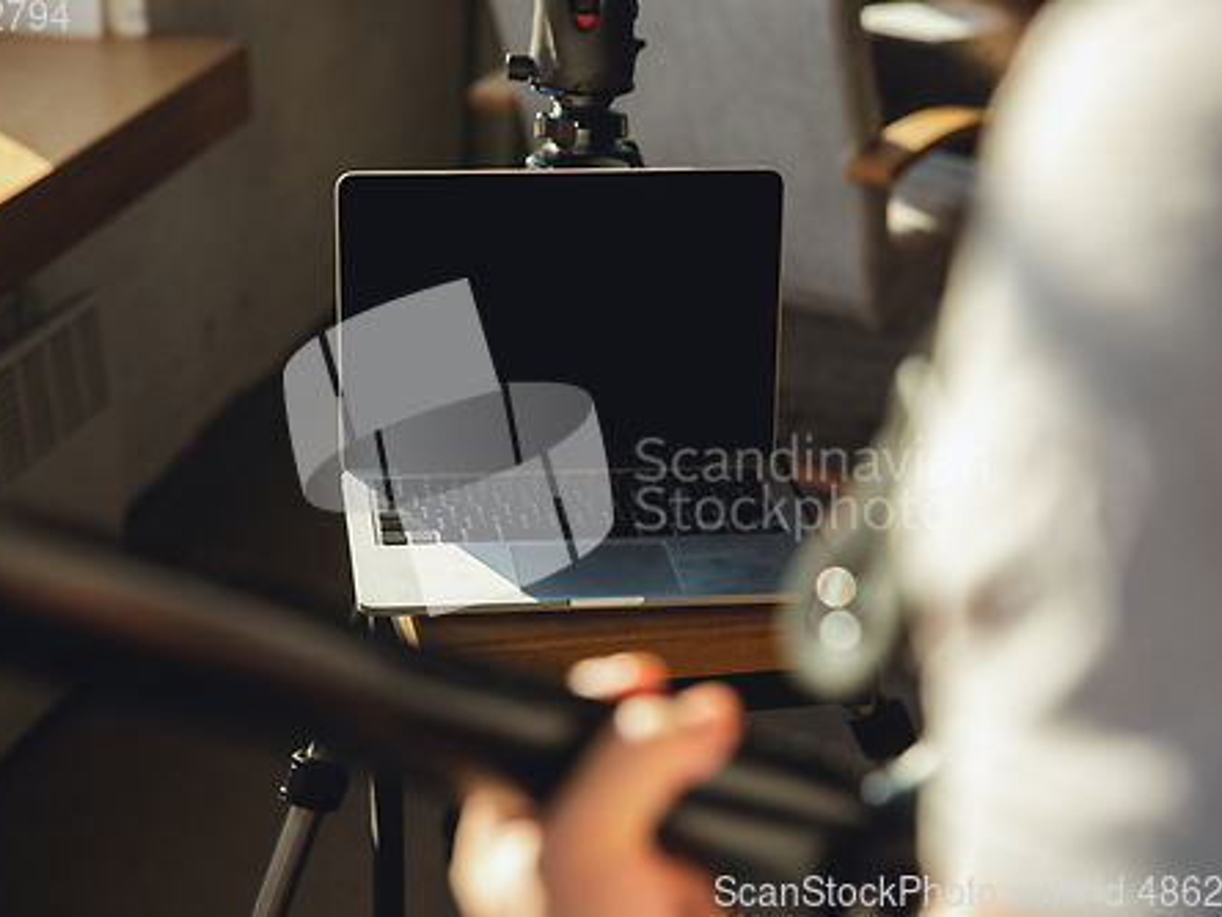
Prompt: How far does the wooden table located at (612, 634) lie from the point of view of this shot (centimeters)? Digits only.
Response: 106.3

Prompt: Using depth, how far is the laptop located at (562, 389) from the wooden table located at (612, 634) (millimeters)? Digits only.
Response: 196

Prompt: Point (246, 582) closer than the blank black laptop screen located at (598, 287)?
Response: Yes.

